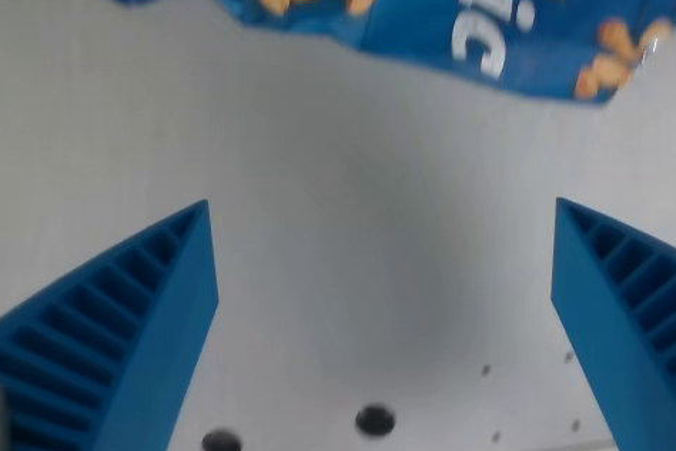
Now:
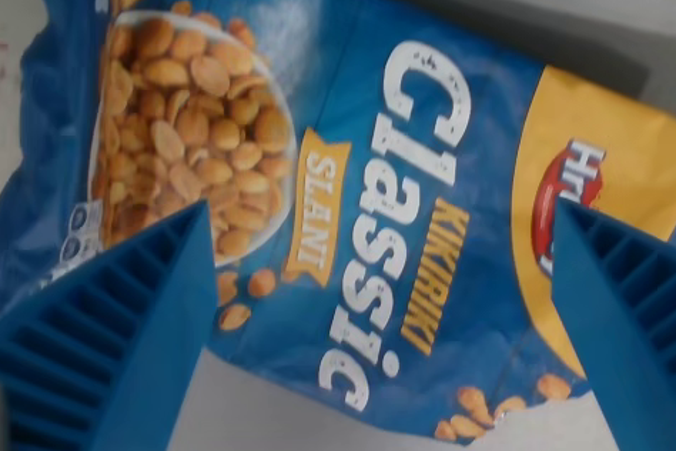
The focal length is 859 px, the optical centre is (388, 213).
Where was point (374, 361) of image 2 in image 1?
[508, 16]
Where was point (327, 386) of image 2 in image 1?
[461, 54]
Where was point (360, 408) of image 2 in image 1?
[497, 72]
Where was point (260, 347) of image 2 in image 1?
[389, 27]
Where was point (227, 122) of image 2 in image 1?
out of view
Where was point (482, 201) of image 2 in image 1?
out of view
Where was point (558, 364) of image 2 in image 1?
out of view
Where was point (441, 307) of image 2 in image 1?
out of view
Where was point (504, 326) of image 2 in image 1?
out of view
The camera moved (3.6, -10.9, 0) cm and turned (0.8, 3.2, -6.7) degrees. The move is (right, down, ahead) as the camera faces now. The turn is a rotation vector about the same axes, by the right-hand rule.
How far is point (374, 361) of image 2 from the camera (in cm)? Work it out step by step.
In image 1: (508, 16)
Lens distortion: small
Without the rotation = (508, 16) rotated by (-0.8, -3.2, 6.7) degrees = (480, 42)
Disparity in y = 42 - 361 = -319 px
Pixels from centre = 42 - 213 = -171 px
Depth = (focal length × move down - pixels from centre × move ahead) / disparity = (859 × (-10.9) - (-171) × 0) / (-319) = (-9363.1 - 0) / (-319) = -9363.1 / (-319) = 29.4 cm
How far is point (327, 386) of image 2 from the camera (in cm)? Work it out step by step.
In image 1: (461, 54)
Lens distortion: small
Without the rotation = (461, 54) rotated by (-0.8, -3.2, 6.7) degrees = (430, 74)
Disparity in y = 74 - 386 = -312 px
Pixels from centre = 74 - 213 = -139 px
Depth = (focal length × move down - pixels from centre × move ahead) / disparity = (859 × (-10.9) - (-139) × 0) / (-312) = (-9363.1 - 0) / (-312) = -9363.1 / (-312) = 30.0 cm
